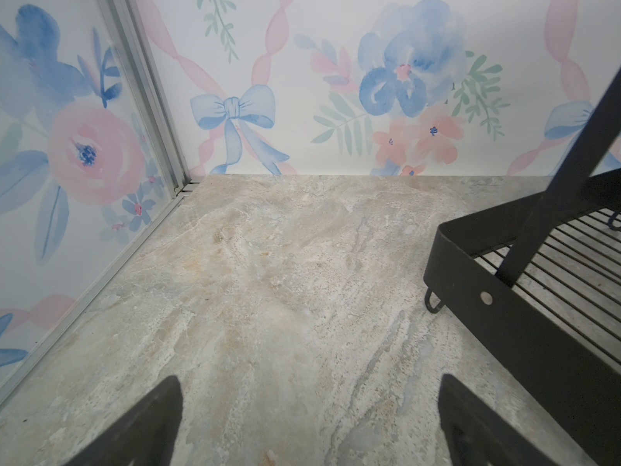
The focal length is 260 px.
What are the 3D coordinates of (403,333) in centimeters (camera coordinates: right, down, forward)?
(7.7, 7.8, 21.5)

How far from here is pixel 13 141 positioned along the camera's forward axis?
25.2 cm

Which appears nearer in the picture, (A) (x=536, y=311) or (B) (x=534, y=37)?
(A) (x=536, y=311)

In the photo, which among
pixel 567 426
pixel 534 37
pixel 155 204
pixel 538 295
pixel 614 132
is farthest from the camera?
pixel 155 204

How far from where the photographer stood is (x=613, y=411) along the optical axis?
121 millimetres

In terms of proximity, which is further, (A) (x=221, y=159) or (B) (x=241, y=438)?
(A) (x=221, y=159)

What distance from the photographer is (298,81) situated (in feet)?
1.337

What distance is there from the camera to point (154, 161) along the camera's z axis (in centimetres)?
45.0

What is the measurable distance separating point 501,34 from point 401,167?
20.2 centimetres

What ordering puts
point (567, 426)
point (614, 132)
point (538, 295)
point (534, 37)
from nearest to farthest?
point (614, 132) < point (567, 426) < point (538, 295) < point (534, 37)

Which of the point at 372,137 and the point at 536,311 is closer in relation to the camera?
the point at 536,311

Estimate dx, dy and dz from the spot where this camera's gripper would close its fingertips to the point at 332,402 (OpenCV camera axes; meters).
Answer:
(0.016, 0.056, 0.084)

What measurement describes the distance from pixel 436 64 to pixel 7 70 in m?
0.492

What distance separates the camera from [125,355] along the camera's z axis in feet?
0.684

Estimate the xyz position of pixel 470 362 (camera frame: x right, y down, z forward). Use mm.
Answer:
(121, 92, 195)

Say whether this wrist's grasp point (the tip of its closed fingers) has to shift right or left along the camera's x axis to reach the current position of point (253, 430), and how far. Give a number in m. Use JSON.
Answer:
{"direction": "left", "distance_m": 0.036}

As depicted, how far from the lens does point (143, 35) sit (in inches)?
15.09

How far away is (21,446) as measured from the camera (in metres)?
0.164

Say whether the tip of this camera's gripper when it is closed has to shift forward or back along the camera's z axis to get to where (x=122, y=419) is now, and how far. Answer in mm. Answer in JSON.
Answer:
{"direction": "back", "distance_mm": 22}

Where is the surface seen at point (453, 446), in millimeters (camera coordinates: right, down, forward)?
(46, 63, 81)

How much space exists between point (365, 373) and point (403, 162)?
0.362 m

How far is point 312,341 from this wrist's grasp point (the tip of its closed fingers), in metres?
0.124

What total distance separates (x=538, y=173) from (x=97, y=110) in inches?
26.80

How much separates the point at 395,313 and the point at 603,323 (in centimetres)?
17.0

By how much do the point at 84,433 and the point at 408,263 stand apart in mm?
290

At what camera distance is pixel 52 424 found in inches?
6.78

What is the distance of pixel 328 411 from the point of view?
0.173 meters
